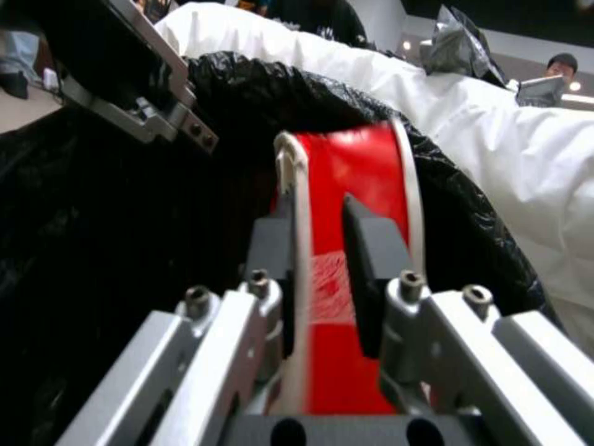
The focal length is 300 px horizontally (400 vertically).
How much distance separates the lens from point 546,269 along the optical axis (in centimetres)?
33.5

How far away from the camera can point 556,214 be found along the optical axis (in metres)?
0.324

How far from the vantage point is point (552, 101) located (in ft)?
1.345

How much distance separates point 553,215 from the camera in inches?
12.80

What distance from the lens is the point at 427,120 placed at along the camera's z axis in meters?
0.428

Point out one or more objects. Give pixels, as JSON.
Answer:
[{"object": "packet", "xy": [365, 168]}]

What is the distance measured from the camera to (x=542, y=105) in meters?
0.406

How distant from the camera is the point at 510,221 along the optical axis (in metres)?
0.353

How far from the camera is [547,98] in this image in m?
0.410
